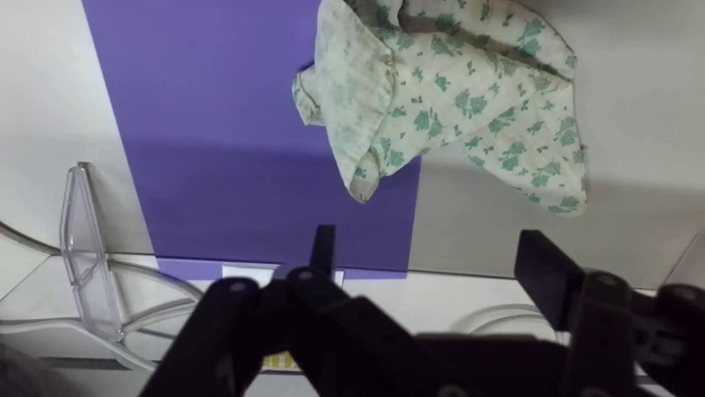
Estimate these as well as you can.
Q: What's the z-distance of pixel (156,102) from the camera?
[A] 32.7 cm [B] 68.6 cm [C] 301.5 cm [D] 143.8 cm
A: A
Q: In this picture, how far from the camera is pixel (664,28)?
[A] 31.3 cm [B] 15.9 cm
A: A
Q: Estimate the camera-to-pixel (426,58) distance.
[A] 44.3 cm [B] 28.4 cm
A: B
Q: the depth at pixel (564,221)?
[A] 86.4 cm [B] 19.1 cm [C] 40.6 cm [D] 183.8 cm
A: C
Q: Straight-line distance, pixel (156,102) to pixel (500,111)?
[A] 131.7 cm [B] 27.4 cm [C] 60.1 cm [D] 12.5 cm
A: B
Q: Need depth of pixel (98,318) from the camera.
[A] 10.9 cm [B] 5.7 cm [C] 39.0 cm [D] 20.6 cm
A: C
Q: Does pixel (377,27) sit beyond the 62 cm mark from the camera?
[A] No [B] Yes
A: A
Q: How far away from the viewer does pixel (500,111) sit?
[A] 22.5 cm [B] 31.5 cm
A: B
